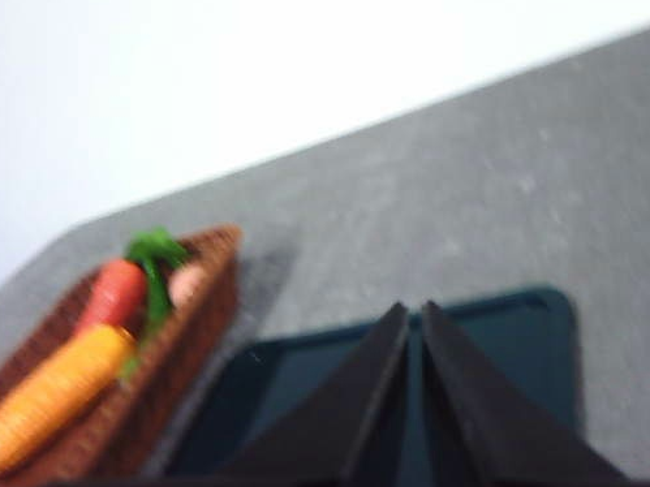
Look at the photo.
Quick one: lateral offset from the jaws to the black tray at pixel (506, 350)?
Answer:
Around 5.6 cm right.
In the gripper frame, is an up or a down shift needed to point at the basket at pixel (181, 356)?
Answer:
Move down.
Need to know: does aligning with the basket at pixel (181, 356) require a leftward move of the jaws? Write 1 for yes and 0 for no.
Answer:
1
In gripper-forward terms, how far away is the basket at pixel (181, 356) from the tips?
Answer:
About 25.8 cm.
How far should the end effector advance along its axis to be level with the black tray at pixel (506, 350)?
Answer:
That'd be 18.5 cm.
